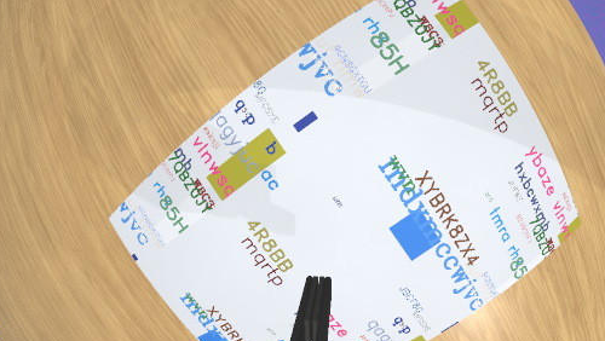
Please tell me whether the point at (21,194) or the point at (320,217) is farther from the camera. Answer: The point at (21,194)
Out of the point at (84,334) and the point at (344,18), which is closer in? Answer: The point at (344,18)
how far away is the point at (291,269) from the camera in this shot Answer: Approximately 18.3 cm
Taking depth into account, what's the distance between the point at (84,334) and the point at (291,269)? Answer: Approximately 27.5 cm
How far back from the lens is the point at (496,36)? Answer: Approximately 14.4 cm
